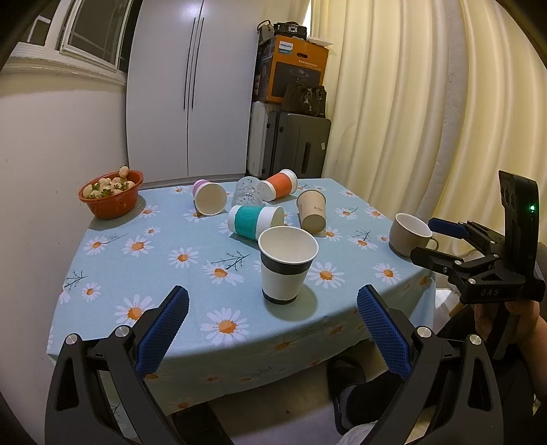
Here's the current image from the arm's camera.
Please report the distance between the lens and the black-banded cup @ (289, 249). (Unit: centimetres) 28.2 centimetres.
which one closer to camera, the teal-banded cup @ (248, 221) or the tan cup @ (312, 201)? That's the teal-banded cup.
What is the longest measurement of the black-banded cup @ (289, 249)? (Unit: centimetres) I'd say 10.4 centimetres.
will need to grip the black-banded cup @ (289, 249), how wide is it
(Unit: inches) Looks like 2.4 inches.
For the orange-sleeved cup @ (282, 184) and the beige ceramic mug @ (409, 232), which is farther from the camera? the orange-sleeved cup
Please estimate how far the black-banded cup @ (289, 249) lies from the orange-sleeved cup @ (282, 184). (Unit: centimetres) 29.8 centimetres
